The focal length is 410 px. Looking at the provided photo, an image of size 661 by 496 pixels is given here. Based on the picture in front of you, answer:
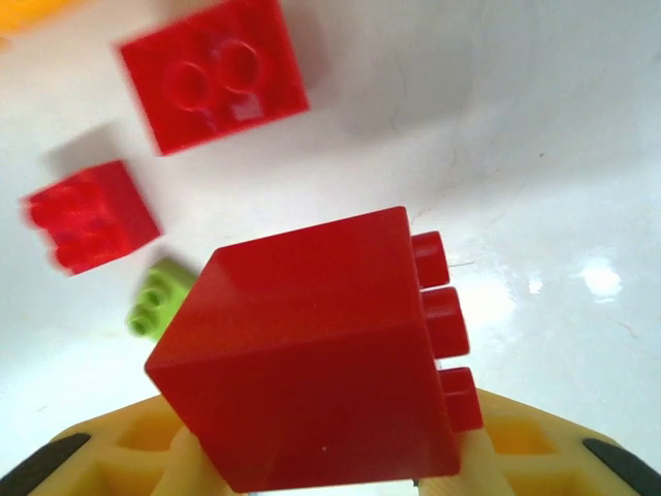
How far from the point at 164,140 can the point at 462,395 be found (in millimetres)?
104

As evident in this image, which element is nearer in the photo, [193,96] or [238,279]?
[238,279]

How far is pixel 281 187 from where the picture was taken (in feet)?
0.459

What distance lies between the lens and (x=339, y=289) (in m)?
0.061

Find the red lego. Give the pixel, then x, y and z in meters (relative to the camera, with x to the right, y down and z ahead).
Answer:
[309,350], at (-0.003, 0.014, 0.054)

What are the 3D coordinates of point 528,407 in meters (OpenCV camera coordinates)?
(0.036, 0.029, 0.073)

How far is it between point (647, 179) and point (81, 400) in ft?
0.831

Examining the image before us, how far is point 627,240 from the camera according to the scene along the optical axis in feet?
0.407

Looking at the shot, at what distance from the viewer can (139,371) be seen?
0.187m

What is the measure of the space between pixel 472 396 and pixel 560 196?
0.087 meters

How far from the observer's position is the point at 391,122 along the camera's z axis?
12.5 centimetres

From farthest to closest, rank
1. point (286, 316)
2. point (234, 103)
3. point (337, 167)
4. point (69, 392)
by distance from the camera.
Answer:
point (69, 392)
point (337, 167)
point (234, 103)
point (286, 316)

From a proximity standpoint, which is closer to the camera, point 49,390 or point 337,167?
point 337,167

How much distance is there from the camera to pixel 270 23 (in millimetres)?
100

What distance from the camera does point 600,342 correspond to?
0.452 feet

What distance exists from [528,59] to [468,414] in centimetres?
9.9

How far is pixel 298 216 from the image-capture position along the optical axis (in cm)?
14.3

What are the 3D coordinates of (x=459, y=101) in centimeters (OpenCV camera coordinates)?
(3.9, -4.3, 11.9)
